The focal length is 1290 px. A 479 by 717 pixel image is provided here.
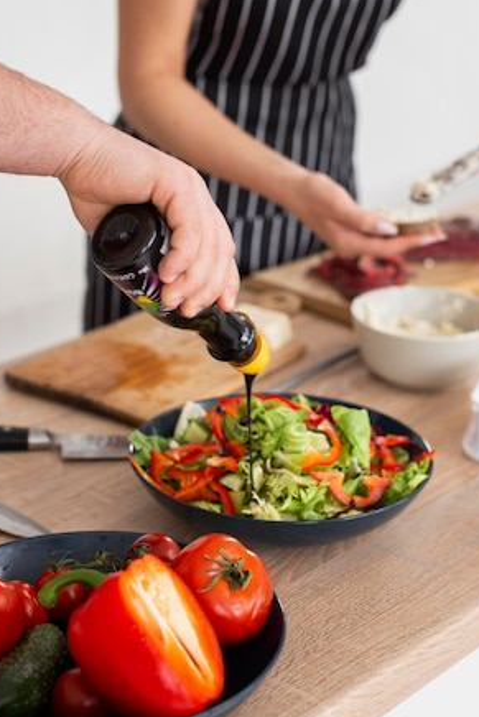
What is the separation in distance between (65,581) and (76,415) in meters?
0.62

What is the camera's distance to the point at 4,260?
355cm

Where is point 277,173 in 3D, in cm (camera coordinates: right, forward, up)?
(6, 197, 28)

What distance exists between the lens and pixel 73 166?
121 centimetres

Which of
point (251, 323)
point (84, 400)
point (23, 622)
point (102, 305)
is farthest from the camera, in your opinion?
point (102, 305)

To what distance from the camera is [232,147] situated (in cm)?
200

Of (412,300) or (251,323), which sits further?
(412,300)

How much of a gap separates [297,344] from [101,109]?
6.28 ft

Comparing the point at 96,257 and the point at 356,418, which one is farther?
the point at 356,418

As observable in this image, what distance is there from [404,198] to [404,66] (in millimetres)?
506

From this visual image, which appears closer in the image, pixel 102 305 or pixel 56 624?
pixel 56 624

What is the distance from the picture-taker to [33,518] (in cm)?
143

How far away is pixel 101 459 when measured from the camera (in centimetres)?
157

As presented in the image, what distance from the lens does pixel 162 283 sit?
1.22 metres

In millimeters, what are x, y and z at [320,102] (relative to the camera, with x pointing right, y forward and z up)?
(153, 2431, 485)

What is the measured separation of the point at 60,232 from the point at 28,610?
2.70m

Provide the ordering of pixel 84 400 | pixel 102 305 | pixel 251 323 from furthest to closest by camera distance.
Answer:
pixel 102 305 > pixel 84 400 > pixel 251 323

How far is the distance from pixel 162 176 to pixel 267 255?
1130 millimetres

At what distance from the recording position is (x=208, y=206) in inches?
49.5

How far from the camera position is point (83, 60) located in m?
3.51

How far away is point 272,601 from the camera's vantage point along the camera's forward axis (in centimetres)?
114

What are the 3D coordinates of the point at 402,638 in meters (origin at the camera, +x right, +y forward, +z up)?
(0.15, 1.22, -0.26)

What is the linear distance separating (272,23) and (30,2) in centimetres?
130
